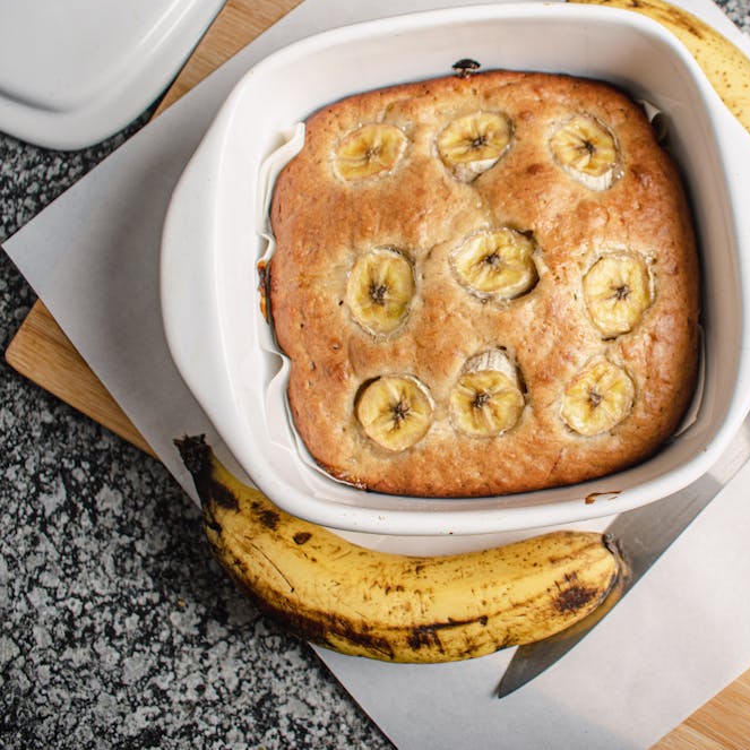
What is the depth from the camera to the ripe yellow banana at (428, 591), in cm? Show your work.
Edge pixels: (184, 465), (622, 574)
True size across the view ≈ 18.6 cm
Size in pixels = √((622 − 184)² + (574 − 465)²) = 451 px
Focal length ≈ 1180 px
Distance = focal length × true size / size in pixels = 1180 × 18.6 / 451 = 48.7 cm
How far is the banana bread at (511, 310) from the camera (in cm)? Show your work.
Edge pixels: (267, 283), (698, 283)
True size across the view ≈ 17.3 cm
Size in pixels = 698 − 267 = 431 px
Distance = focal length × true size / size in pixels = 1180 × 17.3 / 431 = 47.4 cm
